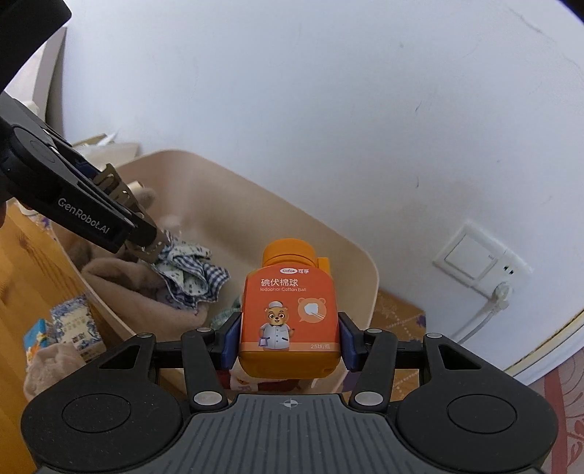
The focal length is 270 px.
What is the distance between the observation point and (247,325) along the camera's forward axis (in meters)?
0.112

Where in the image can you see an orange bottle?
(289,314)

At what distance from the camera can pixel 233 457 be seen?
0.039 metres

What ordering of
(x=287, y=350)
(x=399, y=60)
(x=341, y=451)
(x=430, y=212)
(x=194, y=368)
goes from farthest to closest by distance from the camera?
(x=430, y=212) > (x=399, y=60) > (x=287, y=350) > (x=194, y=368) > (x=341, y=451)

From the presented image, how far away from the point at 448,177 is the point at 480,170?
0.052m

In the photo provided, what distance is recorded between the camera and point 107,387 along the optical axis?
0.051 meters

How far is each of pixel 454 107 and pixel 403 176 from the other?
0.124 metres

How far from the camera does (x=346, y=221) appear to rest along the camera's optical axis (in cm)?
38.6

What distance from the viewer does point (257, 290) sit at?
121 mm

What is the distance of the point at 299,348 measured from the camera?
0.106 meters

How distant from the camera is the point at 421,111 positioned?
28.1 cm

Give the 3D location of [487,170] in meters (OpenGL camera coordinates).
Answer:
(0.265, 0.120, -0.297)

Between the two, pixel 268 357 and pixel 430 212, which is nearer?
pixel 268 357

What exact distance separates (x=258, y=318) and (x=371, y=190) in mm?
292

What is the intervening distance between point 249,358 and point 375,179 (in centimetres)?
30.5

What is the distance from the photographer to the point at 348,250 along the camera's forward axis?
293 mm

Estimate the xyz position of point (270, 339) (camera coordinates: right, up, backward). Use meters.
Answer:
(-0.011, -0.035, -0.108)

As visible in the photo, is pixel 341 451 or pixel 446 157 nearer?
pixel 341 451
